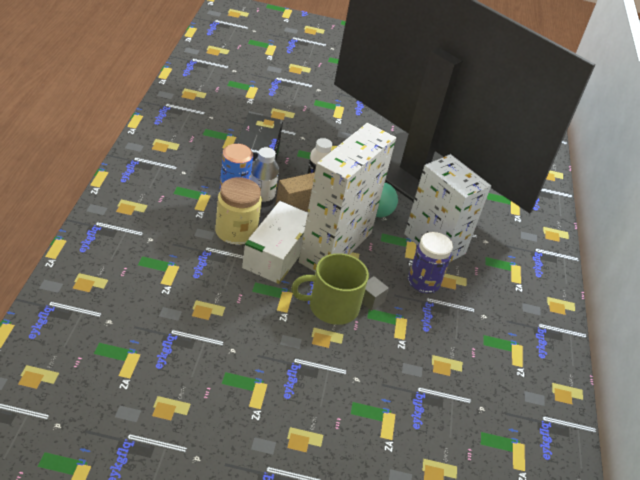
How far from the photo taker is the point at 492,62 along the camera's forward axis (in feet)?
4.717

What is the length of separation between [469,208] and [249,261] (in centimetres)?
39.1

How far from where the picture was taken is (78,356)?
1218 millimetres

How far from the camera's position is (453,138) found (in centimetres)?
157.3

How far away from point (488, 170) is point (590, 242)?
26.0 centimetres

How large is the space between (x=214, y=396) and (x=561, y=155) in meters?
1.015

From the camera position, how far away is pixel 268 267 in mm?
1375

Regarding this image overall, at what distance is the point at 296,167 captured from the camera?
163.5cm

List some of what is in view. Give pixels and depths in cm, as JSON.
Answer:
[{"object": "box", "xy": [276, 243], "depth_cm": 137.4}]

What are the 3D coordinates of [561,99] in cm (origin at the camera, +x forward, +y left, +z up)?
(137.1, -40.8, 23.7)

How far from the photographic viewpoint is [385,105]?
5.461 ft

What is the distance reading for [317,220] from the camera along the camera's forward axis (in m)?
1.353

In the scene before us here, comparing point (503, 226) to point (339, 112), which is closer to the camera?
point (503, 226)

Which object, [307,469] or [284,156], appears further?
[284,156]

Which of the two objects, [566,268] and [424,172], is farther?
[566,268]

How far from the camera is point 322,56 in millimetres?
1971

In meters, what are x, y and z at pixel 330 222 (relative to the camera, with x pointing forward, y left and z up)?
(1.339, -0.017, 0.029)

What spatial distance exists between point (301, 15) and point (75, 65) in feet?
5.303
